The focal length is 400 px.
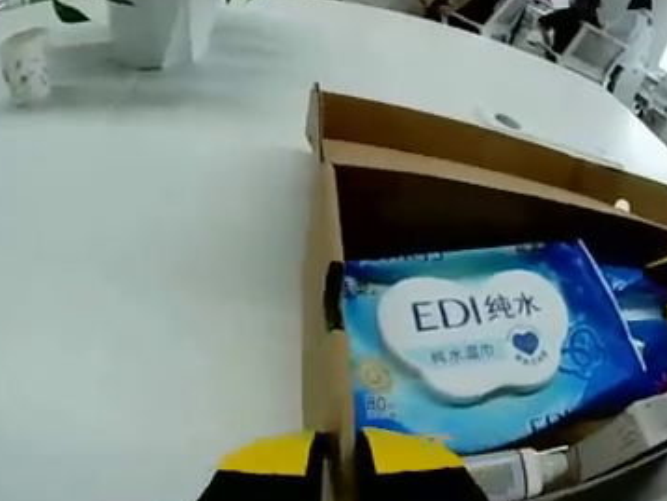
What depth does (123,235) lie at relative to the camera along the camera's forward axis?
0.242 metres

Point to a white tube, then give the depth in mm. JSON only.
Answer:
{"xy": [502, 475], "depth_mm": 149}

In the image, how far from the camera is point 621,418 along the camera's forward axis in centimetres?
14.8

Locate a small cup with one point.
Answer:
[27,66]

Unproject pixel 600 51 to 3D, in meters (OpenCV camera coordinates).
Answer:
(1.985, -1.505, 2.155)

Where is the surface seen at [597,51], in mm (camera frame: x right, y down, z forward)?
(1946, -1496, 2158)

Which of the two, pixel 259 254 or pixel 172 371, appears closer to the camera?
pixel 172 371

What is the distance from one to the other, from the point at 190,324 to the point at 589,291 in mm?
234

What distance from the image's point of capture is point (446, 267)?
8.40 inches

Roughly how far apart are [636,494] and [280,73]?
0.558 metres

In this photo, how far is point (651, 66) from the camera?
3.349m

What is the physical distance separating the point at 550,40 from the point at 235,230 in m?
3.051

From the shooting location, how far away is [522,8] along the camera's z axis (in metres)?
2.139

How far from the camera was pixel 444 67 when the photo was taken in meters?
0.607

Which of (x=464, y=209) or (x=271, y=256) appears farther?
(x=271, y=256)

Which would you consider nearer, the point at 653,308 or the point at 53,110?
the point at 653,308

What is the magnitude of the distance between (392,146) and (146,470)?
30.2 cm

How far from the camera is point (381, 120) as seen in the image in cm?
32.1

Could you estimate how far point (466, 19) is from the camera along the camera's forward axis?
2.150 meters

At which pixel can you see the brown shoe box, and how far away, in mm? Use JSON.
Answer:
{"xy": [489, 196], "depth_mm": 199}

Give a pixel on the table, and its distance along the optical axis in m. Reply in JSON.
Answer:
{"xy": [13, 317], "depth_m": 0.182}
